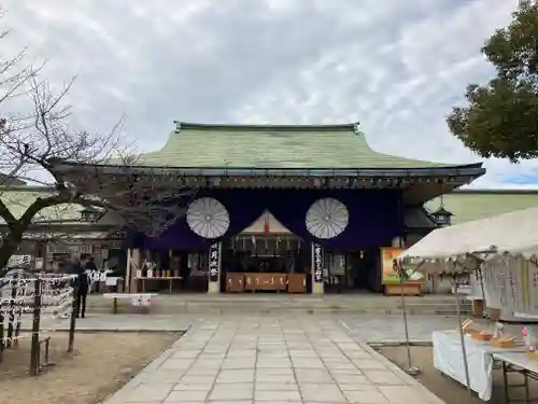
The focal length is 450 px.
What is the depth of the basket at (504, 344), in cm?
468.4
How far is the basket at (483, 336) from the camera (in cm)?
503.9
